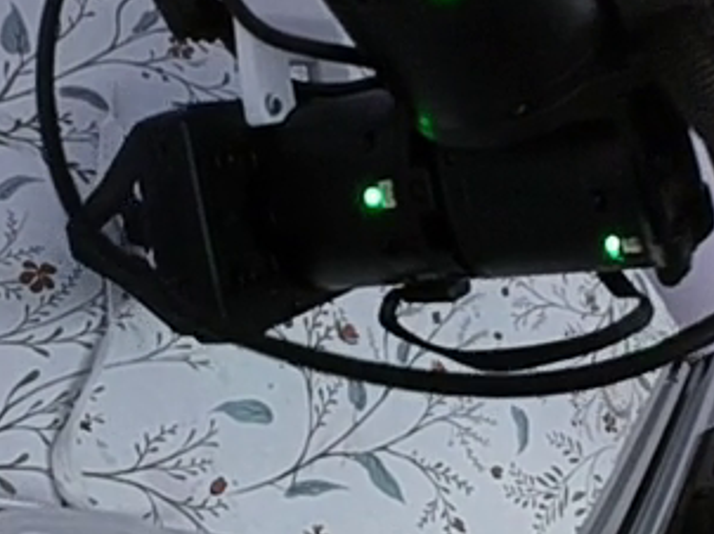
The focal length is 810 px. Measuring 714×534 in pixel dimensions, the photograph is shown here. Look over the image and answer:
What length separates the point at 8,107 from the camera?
11.93 inches

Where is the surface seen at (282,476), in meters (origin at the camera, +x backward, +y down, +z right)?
(-0.300, 0.080, -0.028)

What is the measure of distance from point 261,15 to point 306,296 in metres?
0.082

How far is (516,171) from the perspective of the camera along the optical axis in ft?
0.595

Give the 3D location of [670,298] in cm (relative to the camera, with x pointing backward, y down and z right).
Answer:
(-64.0, 2.5, 26.2)

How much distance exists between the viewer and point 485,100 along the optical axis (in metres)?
0.151

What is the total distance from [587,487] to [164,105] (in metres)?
0.299

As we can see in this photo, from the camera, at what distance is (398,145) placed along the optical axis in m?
0.200

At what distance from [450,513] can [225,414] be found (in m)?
0.116

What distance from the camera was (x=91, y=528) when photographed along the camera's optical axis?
21.2 centimetres

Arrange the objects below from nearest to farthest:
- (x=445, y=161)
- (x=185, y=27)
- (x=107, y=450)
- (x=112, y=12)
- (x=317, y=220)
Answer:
(x=445, y=161), (x=317, y=220), (x=185, y=27), (x=107, y=450), (x=112, y=12)

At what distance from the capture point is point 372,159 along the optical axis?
8.00 inches

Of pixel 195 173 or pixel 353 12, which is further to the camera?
pixel 195 173

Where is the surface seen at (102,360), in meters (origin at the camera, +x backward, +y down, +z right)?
(-0.275, 0.033, -0.090)

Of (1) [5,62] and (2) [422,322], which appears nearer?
(1) [5,62]

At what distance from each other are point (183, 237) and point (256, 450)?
11.9 cm

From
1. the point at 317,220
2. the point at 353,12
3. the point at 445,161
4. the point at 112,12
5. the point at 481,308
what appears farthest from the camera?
the point at 481,308

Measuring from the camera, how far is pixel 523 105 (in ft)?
0.499

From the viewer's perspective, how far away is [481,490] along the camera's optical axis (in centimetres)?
36.7

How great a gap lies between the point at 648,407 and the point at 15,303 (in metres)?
0.407

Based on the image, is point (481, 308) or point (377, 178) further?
point (481, 308)

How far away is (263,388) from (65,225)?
101mm

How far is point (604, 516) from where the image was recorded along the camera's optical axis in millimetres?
419
